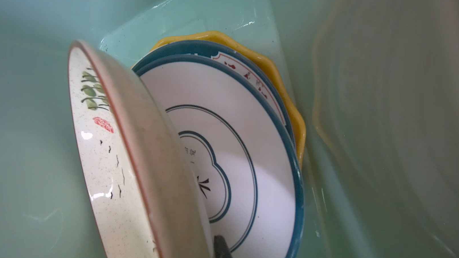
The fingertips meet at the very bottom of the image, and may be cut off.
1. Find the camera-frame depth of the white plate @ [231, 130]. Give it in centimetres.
12.5cm
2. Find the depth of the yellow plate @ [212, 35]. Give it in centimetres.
16.0cm
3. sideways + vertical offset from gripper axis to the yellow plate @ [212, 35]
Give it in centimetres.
right 1.1cm / up 8.7cm
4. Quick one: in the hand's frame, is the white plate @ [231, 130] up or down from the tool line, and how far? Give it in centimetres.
up 3.5cm
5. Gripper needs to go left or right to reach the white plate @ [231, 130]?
right
